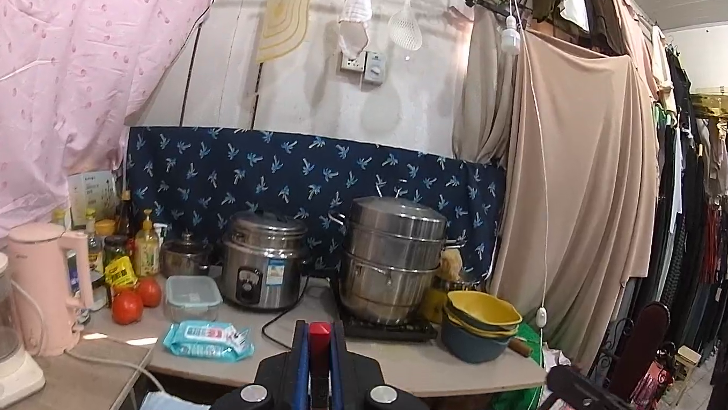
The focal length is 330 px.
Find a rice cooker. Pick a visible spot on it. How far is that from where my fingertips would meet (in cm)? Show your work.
Where the fingertips would meet: at (318, 329), depth ≈ 13.1 cm
Rice cooker: at (262, 265), depth ≈ 89.0 cm
Forward = object depth - fingertip depth = 89.0 - 13.1 = 75.9 cm
Right of the fingertips ≈ -15.4 cm
Down from the fingertips ≈ 2.7 cm
Total distance = √(forward² + right² + down²) = √(75.9² + (-15.4)² + 2.7²) = 77.5 cm
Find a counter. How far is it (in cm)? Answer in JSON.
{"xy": [453, 373], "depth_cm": 76.0}
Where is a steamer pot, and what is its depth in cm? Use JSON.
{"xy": [394, 260], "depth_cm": 82.9}
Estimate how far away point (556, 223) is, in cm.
105.5
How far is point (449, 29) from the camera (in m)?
1.135
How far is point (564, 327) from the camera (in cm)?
113.1
